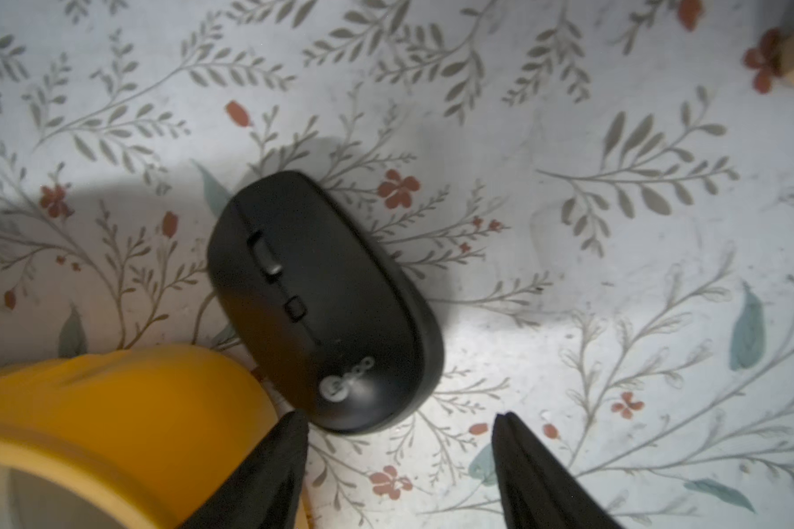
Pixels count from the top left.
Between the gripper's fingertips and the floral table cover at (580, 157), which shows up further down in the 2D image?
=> the gripper's fingertips
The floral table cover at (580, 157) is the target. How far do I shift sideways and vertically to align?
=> right 6.4 cm, up 7.0 cm
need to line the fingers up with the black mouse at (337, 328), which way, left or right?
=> left
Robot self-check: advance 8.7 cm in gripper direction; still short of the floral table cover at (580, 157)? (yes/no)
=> no
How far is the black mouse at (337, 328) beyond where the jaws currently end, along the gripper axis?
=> about 2.1 cm
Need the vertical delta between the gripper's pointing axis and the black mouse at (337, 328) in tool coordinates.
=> up 2.0 cm
